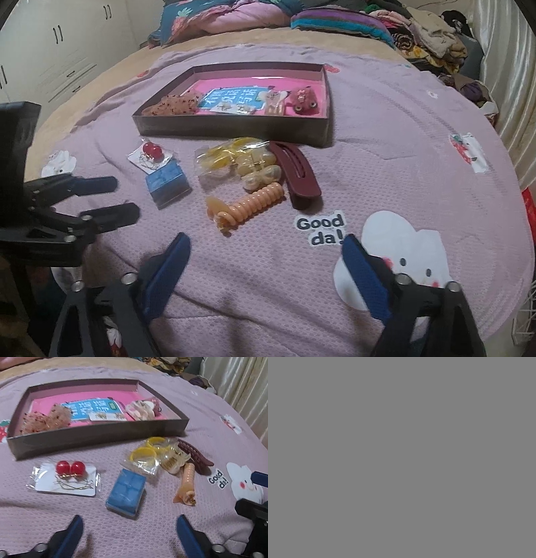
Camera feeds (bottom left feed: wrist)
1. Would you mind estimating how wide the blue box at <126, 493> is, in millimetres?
30 mm
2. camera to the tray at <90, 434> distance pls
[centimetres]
20 cm
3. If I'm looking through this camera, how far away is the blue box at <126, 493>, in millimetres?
149 mm
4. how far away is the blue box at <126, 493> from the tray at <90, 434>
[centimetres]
10 cm
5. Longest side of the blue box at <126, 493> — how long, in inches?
2 in
